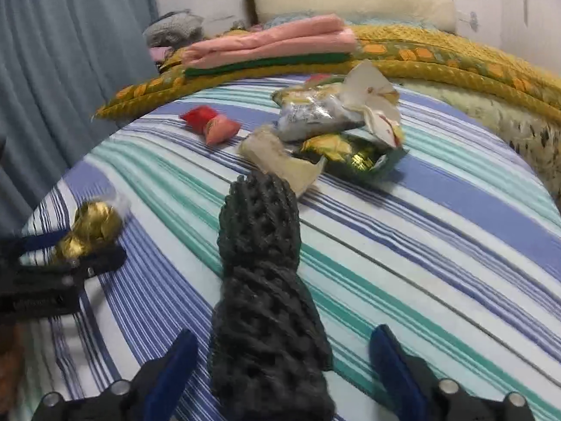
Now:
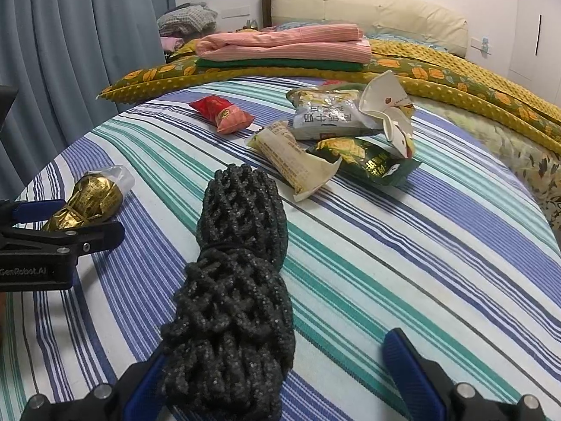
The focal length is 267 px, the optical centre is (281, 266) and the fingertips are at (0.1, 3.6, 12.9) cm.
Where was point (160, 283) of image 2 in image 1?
[161, 299]
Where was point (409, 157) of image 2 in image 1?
[397, 146]
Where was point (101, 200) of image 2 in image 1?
[101, 224]
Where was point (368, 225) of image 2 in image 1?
[357, 223]
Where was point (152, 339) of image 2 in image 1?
[158, 353]
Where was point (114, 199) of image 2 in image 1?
[114, 222]
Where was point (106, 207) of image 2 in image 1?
[107, 231]
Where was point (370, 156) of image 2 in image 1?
[356, 150]
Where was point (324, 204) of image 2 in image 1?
[312, 205]
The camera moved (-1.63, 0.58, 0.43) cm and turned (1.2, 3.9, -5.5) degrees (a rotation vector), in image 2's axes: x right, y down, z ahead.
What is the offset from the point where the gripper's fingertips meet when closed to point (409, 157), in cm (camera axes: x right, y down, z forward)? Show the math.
Match in image 1: (397, 146)
Lens distortion: large, but it has little effect on this depth
With the camera's turn undone = (397, 146) rotated by (-1.2, -3.9, 5.5) degrees = (385, 166)
Shift in x = 385 − 409 = -24 px
Pixels from centre = 385 − 281 = 104 px
Depth = (focal length × move right − pixels from centre × move ahead) ÷ shift = (267 × (-1.63) − 104 × 0.43) ÷ (-24) = (-435.21 − 44.72) ÷ (-24) = -479.93 ÷ (-24) = 20.0 cm
Right of the camera ≈ 11.2 cm
Down from the camera ≈ -9.6 cm
Offset = (right, down, depth) − fingertips = (11.2, -9.6, 20.0) − (0.1, 3.6, 12.9) = (11.1, -13.2, 7.1) cm
Is that point where the fingertips would close? no
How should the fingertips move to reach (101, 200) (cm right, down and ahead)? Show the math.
Match in image 1: (101, 224)
Lens distortion: large, but it has little effect on this depth
With the camera's turn undone = (101, 224) rotated by (-1.2, -3.9, 5.5) degrees = (79, 209)
Shift in x = 79 − 101 = -22 px
Pixels from centre = 79 − 281 = -202 px
Depth = (focal length × move right − pixels from centre × move ahead) ÷ shift = (267 × (-1.63) − (-202) × 0.43) ÷ (-22) = (-435.21 − (-86.86)) ÷ (-22) = -348.35 ÷ (-22) = 15.8 cm
Right of the camera ≈ -13.2 cm
Down from the camera ≈ -4.9 cm
Offset = (right, down, depth) − fingertips = (-13.2, -4.9, 15.8) − (0.1, 3.6, 12.9) = (-13.3, -8.5, 2.9) cm
Is that point where the fingertips would close? no
